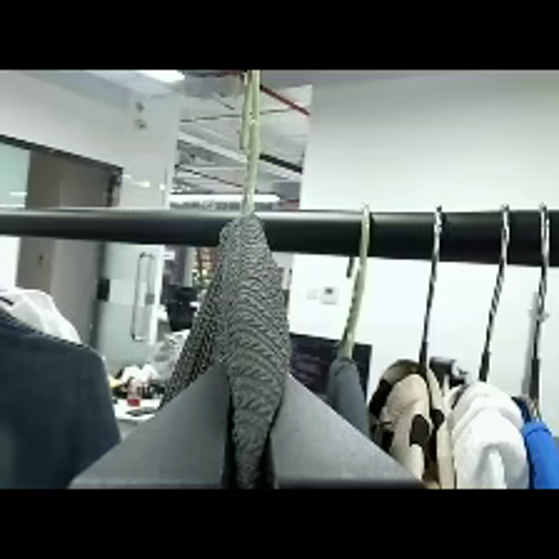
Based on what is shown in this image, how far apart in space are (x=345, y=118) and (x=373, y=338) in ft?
5.867

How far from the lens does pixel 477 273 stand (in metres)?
3.849

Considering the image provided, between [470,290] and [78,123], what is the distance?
361.2cm

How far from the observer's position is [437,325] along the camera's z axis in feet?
13.096

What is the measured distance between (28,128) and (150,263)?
1.503 meters

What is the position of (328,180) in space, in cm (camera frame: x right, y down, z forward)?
(69.4, -104.9, 465.2)

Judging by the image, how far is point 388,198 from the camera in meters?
4.211

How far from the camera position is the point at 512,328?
11.679ft

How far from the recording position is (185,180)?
23.539 feet

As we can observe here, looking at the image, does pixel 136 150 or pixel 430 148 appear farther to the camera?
pixel 136 150

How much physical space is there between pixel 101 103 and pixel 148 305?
77.09 inches

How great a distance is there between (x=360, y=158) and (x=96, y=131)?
8.150 ft

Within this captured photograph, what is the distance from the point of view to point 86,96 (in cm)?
520.8

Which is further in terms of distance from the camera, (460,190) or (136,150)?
(136,150)

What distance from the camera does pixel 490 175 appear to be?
367.0cm

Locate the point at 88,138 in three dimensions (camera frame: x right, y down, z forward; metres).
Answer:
(-1.410, -1.568, 5.235)

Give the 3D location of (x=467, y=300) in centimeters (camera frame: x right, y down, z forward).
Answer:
(152.3, -6.1, 387.4)

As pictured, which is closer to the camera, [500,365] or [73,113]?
[500,365]

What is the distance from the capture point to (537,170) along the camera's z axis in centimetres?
346.5

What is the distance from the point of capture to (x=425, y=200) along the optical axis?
13.069 feet

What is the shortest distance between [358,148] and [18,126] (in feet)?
8.899
